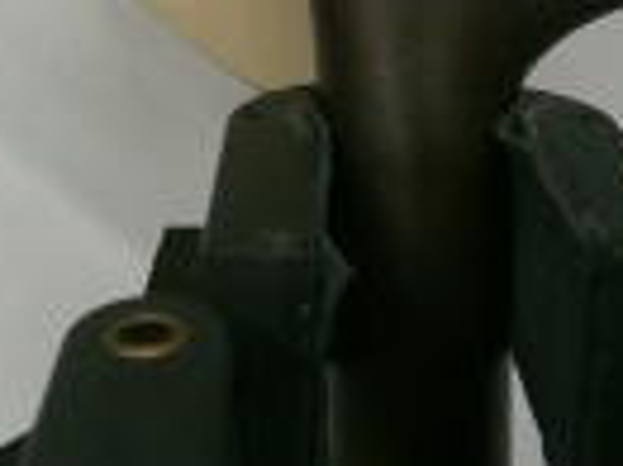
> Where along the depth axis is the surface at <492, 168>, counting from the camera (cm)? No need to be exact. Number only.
9
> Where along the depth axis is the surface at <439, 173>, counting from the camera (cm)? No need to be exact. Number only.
9
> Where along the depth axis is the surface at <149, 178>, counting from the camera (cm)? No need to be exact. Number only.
24
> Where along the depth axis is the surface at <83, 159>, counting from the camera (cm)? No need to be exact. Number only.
24
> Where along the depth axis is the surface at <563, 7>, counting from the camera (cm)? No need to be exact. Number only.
9
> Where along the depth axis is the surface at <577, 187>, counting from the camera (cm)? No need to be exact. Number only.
8
